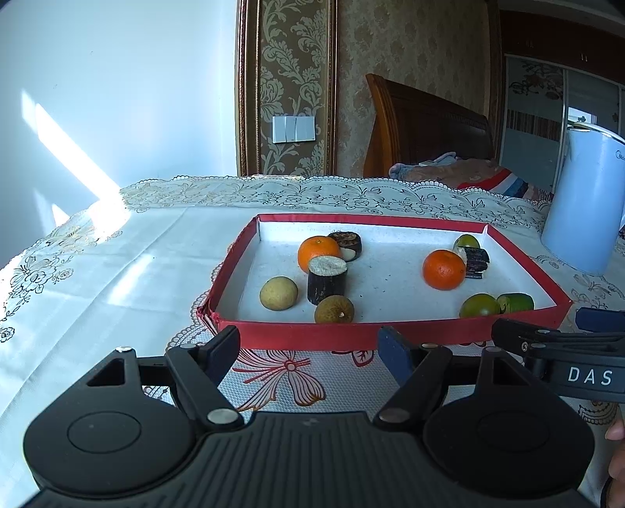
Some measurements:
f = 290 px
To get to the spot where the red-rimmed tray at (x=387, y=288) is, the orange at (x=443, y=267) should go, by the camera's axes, 53 millimeters to the left, 21 millimeters down and 16 millimeters forward.
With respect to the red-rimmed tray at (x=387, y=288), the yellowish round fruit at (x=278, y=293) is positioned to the left in the frame.
